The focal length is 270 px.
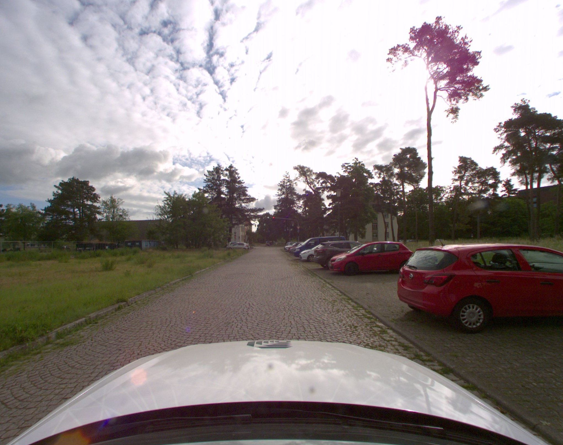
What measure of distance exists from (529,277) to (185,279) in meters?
10.8

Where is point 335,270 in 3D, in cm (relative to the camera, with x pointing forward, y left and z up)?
(1248, -245, -221)

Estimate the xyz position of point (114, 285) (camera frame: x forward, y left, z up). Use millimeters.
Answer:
(8540, 5652, -2108)

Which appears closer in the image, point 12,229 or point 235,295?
point 235,295

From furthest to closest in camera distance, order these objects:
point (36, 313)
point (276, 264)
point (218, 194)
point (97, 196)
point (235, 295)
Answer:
point (97, 196) > point (218, 194) > point (276, 264) > point (235, 295) > point (36, 313)

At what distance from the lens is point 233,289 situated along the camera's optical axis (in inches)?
331

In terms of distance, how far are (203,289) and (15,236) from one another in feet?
283

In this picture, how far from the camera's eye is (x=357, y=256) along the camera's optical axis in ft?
40.5

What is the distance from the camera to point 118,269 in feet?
49.9

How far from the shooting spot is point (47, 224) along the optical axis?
207ft

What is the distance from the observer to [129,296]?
23.8 feet

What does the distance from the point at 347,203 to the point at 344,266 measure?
38.7m

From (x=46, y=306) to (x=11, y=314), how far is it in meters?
0.57

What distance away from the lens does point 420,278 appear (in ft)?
17.0

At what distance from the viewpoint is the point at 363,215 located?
61.1 meters

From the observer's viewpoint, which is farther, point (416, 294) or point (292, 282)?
point (292, 282)

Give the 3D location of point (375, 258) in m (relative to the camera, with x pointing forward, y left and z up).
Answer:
(12.34, -4.21, -1.63)

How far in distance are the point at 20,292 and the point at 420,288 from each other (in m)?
11.3

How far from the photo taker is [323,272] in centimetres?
1334

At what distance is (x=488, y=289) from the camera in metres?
4.69

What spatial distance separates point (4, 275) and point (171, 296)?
40.4 feet

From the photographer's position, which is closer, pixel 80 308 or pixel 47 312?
pixel 47 312

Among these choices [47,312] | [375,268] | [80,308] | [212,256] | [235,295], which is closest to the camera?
[47,312]
